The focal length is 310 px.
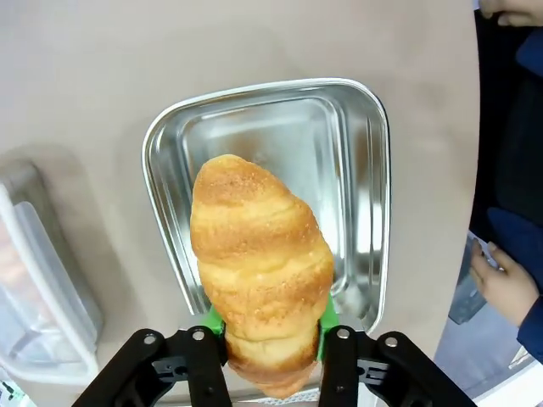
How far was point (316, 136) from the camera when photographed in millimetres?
201

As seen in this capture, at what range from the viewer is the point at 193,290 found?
18.0 cm

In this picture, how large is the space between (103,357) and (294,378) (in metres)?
0.258

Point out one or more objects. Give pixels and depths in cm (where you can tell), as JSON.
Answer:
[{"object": "golden croissant", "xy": [259, 267], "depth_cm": 9.9}, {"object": "clear lid", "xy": [38, 281]}, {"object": "open steel container", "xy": [356, 213], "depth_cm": 20.7}]

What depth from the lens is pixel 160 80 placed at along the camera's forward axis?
0.580 feet

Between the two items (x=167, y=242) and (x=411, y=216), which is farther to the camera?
(x=411, y=216)

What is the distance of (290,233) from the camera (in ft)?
0.330

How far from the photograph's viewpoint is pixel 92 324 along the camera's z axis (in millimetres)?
200

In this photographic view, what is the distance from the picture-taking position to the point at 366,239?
20.2 centimetres

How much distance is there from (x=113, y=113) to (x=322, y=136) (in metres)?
0.143

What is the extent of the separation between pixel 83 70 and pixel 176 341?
0.181m

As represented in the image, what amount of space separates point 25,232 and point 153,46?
14.3 centimetres

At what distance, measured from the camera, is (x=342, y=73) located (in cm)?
18.9

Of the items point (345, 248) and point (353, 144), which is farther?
point (345, 248)

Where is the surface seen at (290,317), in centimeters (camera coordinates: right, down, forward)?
(0.6, 3.6, 9.9)

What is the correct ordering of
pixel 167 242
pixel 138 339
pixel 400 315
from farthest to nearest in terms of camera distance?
1. pixel 400 315
2. pixel 167 242
3. pixel 138 339

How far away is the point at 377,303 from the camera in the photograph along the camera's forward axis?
0.659ft

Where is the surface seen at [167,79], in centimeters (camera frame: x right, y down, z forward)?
(-6.7, -8.4, 17.7)
